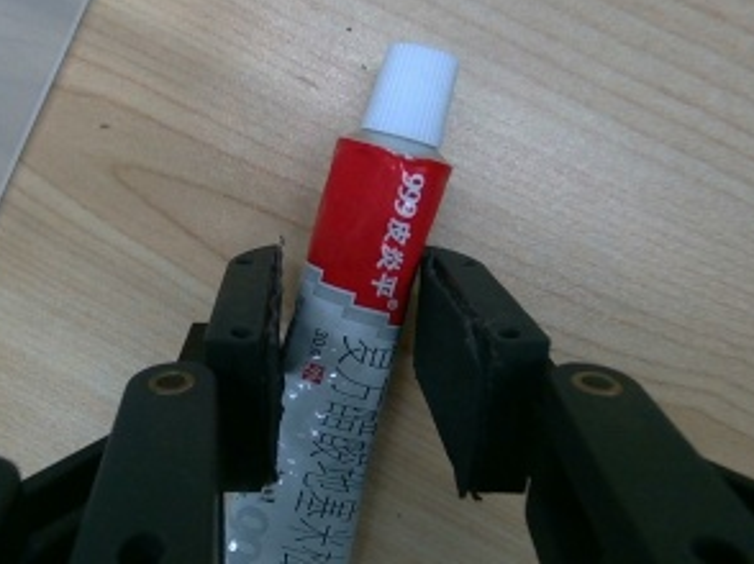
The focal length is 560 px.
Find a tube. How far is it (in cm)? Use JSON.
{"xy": [291, 521], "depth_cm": 10.7}
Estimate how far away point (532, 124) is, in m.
0.113
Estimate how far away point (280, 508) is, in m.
0.108
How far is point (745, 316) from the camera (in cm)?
11.3
